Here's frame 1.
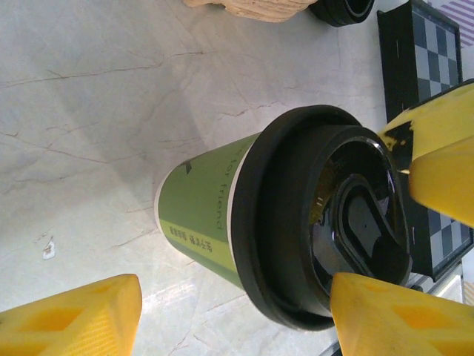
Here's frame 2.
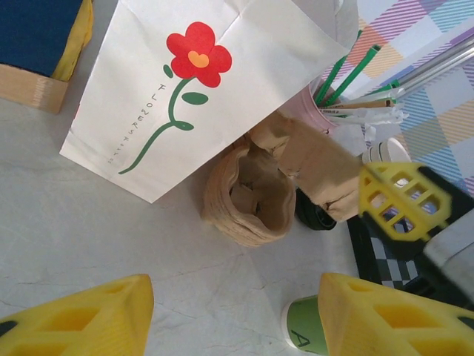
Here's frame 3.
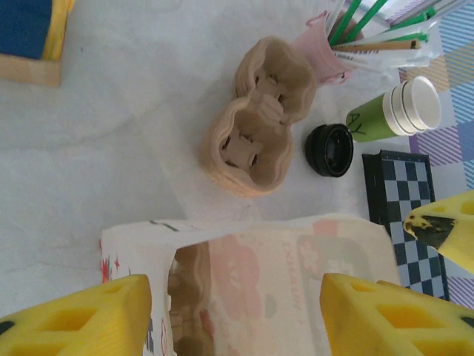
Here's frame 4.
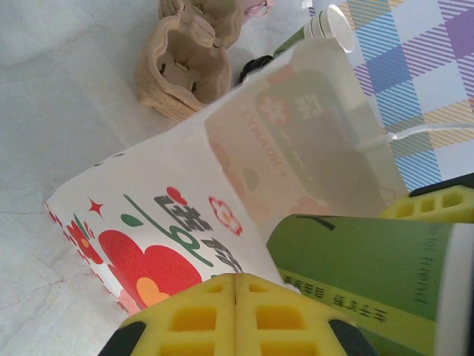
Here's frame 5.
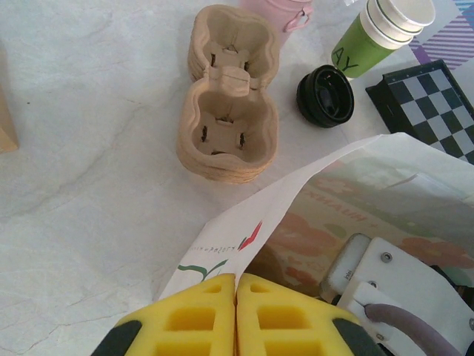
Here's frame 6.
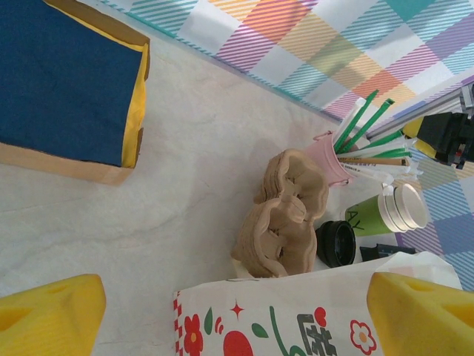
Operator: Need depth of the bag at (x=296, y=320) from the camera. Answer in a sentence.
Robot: In camera coordinates, the bag at (x=296, y=320) has a depth of 20.2 cm.
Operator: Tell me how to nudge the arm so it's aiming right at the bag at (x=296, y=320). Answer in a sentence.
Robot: In the wrist camera view, aligning the jaws with the bag at (x=296, y=320) takes a move of 4.4 cm to the right and 10.5 cm down.
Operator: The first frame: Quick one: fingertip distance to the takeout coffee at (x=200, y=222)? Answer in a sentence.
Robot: The gap from the gripper tips to the takeout coffee at (x=200, y=222) is around 3.7 cm.
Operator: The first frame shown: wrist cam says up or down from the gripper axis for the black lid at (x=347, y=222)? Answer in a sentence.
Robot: In the camera picture, the vertical way to aim at the black lid at (x=347, y=222) is up.
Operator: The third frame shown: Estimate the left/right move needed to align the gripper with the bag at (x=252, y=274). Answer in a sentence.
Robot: I need to move sideways to line up with the bag at (x=252, y=274), and the move is 1.7 cm to the right.
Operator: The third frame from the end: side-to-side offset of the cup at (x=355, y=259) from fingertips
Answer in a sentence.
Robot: The arm's lateral step to align the jaws with the cup at (x=355, y=259) is 5.4 cm to the right.
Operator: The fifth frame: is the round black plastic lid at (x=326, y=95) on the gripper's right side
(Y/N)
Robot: Y.
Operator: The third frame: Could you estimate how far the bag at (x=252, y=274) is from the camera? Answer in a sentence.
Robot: Measured from the camera, the bag at (x=252, y=274) is 26.0 cm away.
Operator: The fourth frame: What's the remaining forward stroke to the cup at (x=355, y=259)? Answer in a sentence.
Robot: Projected onto the approach axis, the distance from the fingertips to the cup at (x=355, y=259) comes to 3.2 cm.
